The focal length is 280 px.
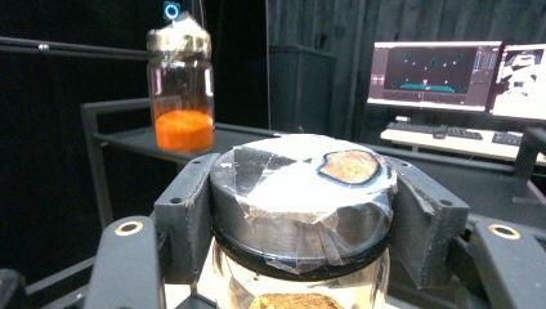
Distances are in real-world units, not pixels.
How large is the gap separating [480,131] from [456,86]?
313mm

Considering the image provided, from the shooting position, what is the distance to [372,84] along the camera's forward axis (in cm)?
193.7

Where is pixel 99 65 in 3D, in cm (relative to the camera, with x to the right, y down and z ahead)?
(-68.4, -35.4, 110.1)

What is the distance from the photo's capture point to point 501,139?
1.42 metres

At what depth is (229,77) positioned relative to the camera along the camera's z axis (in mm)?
1386

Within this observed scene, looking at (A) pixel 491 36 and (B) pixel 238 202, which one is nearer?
(B) pixel 238 202

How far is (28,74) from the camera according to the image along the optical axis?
90.4 centimetres

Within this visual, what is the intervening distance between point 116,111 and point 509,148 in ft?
5.30

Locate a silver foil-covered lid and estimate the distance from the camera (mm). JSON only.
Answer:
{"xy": [303, 179], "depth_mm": 83}

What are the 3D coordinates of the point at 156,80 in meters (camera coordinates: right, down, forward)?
(-0.100, -0.063, 0.240)

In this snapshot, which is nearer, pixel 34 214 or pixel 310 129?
pixel 34 214

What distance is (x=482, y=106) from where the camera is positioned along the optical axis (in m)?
1.67

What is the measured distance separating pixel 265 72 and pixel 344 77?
1.21 m

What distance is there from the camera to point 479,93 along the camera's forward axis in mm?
1665

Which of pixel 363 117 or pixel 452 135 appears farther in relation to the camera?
pixel 363 117

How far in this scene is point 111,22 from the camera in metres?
1.16

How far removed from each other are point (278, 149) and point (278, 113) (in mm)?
1698

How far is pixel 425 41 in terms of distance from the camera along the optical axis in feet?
5.75
